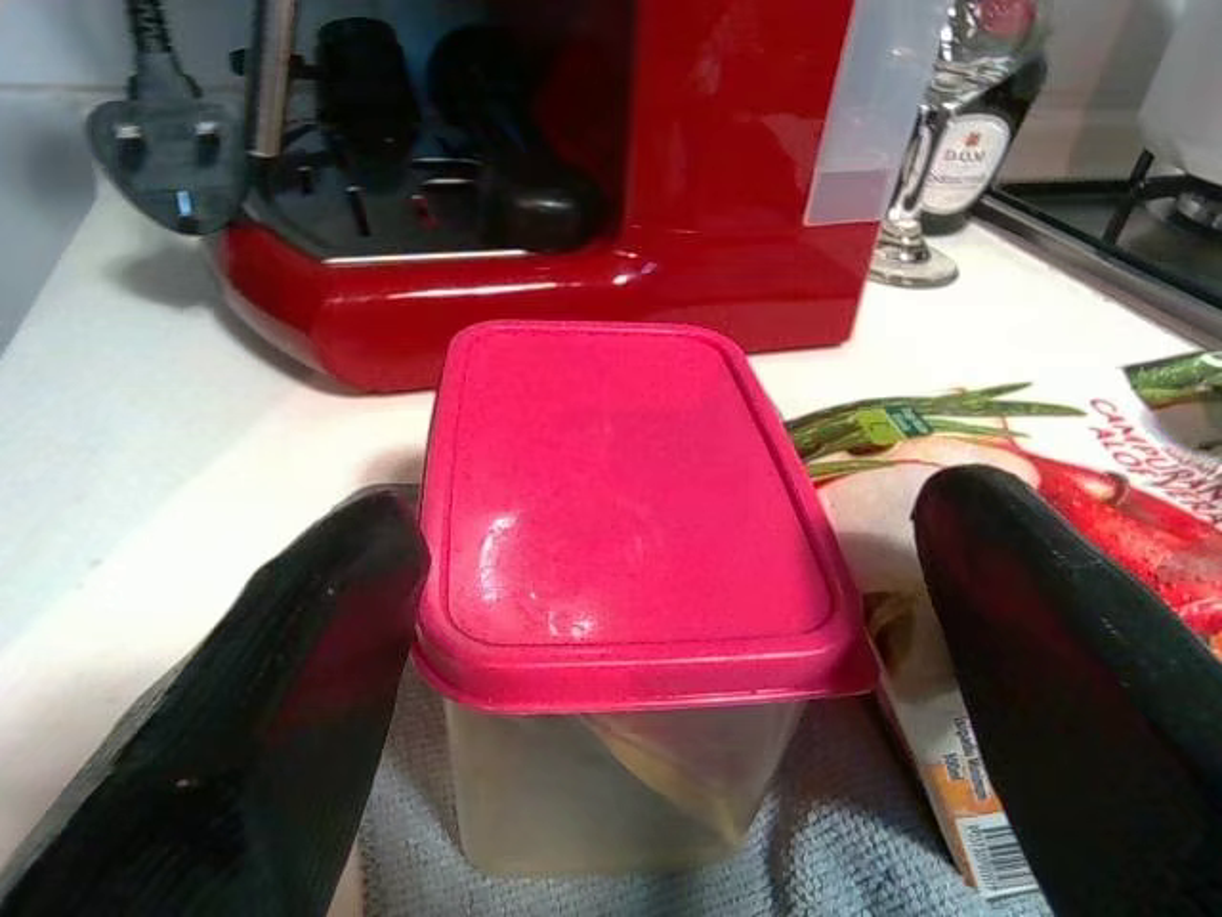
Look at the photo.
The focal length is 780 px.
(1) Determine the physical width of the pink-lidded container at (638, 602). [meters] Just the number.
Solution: 0.056
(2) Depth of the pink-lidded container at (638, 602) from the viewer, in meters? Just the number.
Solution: 0.100
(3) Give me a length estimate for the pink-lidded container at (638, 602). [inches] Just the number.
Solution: 3.9
